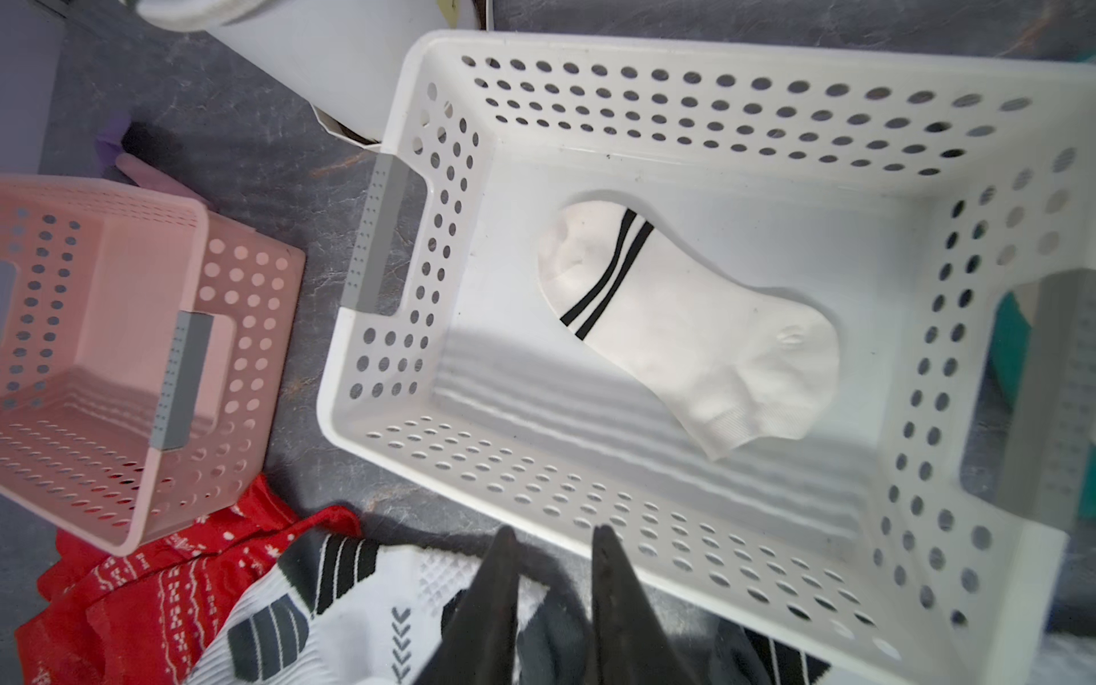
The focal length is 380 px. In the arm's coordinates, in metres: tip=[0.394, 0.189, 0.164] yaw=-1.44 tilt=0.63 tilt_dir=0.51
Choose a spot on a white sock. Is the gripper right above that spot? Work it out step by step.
White sock: at (732, 353)
Where the gripper would land: (615, 450)
Gap right in the picture ~ 0.068 m
Gap up in the picture ~ 0.054 m
Picture right, in the arm's axes = (cos(yaw), sin(yaw)) = (cos(-1.44), sin(-1.44)) = (0.130, -0.991)
Picture up, in the arm's axes = (-sin(yaw), cos(yaw)) = (0.991, 0.130)
Move = gap right * picture right + gap up * picture up = 0.068 * (0.130, -0.991) + 0.054 * (0.991, 0.130) = (0.062, -0.060) m
Target = tip + move = (0.394, 0.189) + (0.062, -0.060) = (0.456, 0.129) m
Distance to move = sqrt(0.062**2 + (-0.060)**2) = 0.086 m
Lined up (within 0.02 m)? 0.086 >= 0.02, so no
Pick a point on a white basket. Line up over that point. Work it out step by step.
White basket: at (466, 393)
Where the gripper would land: (615, 450)
Gap right in the picture ~ -0.101 m
Gap up in the picture ~ 0.030 m
Picture right, in the arm's axes = (cos(yaw), sin(yaw)) = (cos(-1.44), sin(-1.44)) = (0.130, -0.991)
Picture up, in the arm's axes = (-sin(yaw), cos(yaw)) = (0.991, 0.130)
Move = gap right * picture right + gap up * picture up = -0.101 * (0.130, -0.991) + 0.030 * (0.991, 0.130) = (0.017, 0.104) m
Target = tip + move = (0.394, 0.189) + (0.017, 0.104) = (0.411, 0.293) m
Distance to move = sqrt(0.017**2 + 0.104**2) = 0.105 m
Lined up already (within 0.02 m)? 0.105 >= 0.02, so no
